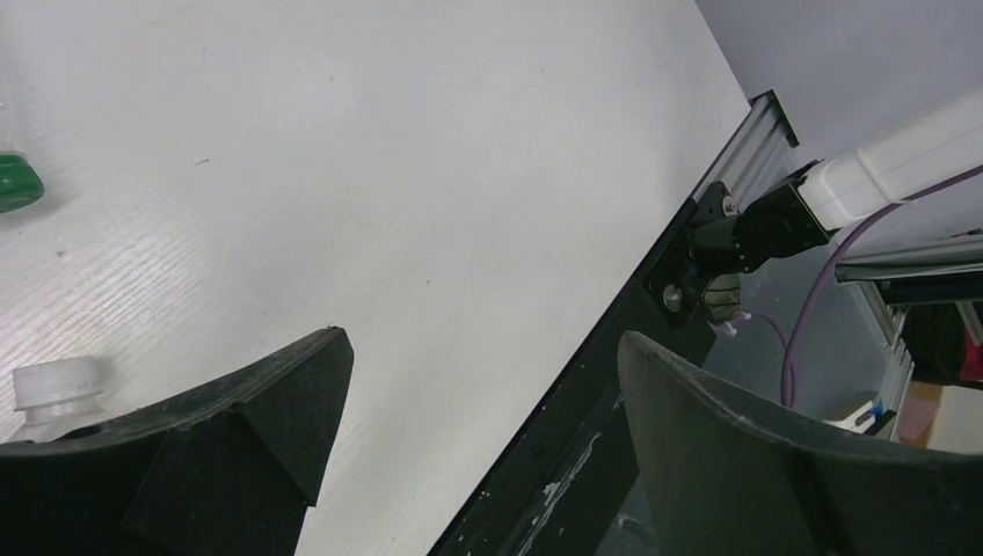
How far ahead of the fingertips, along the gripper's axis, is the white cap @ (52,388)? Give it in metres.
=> About 0.023 metres.
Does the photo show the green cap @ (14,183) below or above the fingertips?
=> The green cap @ (14,183) appears above the fingertips in the photo.
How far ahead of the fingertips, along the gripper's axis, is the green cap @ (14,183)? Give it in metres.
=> About 0.100 metres.
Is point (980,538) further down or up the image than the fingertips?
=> Point (980,538) is further down in the image.
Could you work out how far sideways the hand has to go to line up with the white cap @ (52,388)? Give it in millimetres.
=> Maybe 200 millimetres left.
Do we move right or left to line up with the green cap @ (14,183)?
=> Left!
